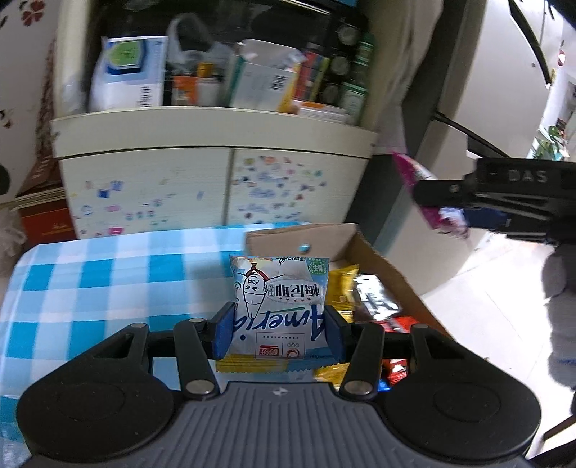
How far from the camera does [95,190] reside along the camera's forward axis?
320 mm

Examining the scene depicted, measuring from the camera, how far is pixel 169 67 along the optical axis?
311 mm

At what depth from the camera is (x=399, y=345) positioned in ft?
0.294

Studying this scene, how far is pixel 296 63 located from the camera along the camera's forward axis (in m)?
0.295

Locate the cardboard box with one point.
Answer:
(382, 263)

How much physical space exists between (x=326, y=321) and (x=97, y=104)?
14.40 inches

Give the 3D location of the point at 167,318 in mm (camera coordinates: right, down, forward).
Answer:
(-135, 86, 296)

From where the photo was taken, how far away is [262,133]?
37.1 centimetres

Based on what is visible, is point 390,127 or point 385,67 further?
point 390,127

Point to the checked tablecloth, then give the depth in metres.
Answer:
(108, 284), 0.308 metres

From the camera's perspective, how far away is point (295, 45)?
0.366 metres

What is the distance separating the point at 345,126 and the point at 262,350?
0.400m

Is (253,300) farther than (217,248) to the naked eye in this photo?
No

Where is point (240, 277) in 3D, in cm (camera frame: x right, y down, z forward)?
(-2.2, 1.7, 14.7)

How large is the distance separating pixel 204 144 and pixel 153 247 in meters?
0.172

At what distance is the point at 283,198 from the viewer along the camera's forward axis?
0.468 meters

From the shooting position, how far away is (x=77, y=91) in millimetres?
242

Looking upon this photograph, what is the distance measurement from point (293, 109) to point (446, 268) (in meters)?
0.744

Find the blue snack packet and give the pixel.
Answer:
[279, 304]

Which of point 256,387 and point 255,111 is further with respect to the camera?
point 255,111
